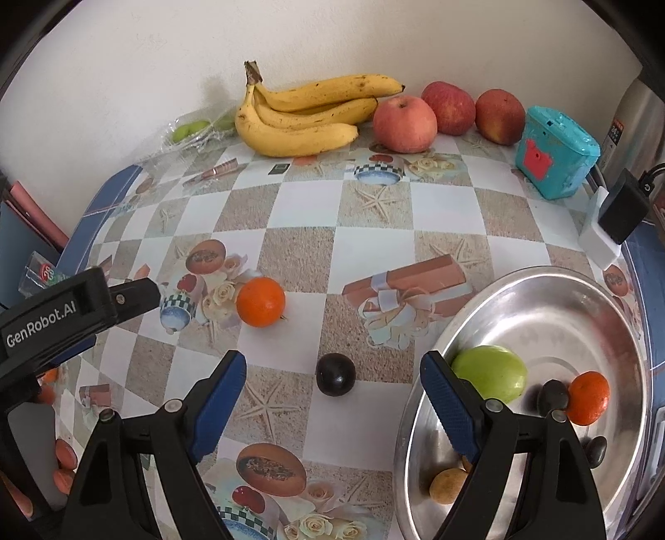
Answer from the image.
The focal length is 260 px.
- What is wider in real life, the orange at 261,301 or the dark plum?
- the orange
- Determine whether the green apple must move left or right to become horizontally centred in the image.
- left
- To get to the green apple in this view, which way must the orange at 261,301 slide, left or right?
- right
- With the green apple as the goal, is the required motion of the dark plum to the left or to the right in the image?
- right
